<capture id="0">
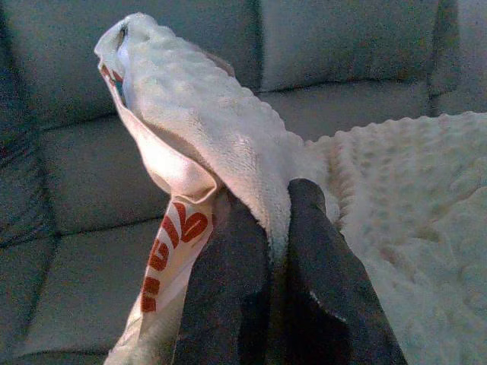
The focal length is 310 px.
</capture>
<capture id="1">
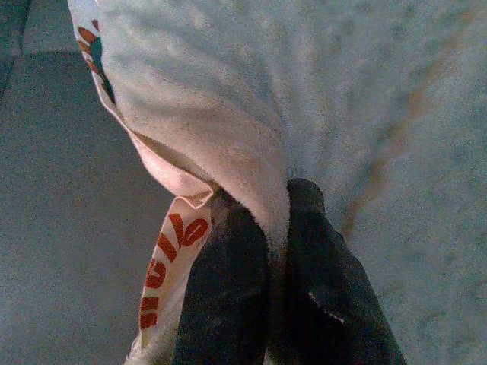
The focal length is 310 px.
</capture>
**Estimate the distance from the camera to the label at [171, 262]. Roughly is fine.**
About 10 centimeters from the camera.

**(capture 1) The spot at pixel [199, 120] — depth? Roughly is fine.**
9 centimeters or so.

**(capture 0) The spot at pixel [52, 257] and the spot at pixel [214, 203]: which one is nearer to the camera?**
The closer one is the spot at pixel [214, 203].

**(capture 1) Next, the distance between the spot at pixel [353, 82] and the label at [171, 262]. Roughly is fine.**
Looks like 9 centimeters.

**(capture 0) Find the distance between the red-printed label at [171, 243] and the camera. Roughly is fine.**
Roughly 10 centimeters.

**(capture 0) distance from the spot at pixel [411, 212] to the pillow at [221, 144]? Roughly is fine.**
My estimate is 9 centimeters.

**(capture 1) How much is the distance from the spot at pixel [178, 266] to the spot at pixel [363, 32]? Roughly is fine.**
They're about 11 centimeters apart.

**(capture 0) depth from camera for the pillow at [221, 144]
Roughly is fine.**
9 centimeters from the camera.

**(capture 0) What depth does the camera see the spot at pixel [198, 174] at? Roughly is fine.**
Its depth is about 9 centimeters.

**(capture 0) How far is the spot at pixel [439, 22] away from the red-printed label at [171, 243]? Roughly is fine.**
About 107 centimeters apart.

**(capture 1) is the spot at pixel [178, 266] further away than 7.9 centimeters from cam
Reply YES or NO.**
YES

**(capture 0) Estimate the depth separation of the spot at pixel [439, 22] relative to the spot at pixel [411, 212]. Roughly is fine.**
Roughly 75 centimeters farther from the camera.

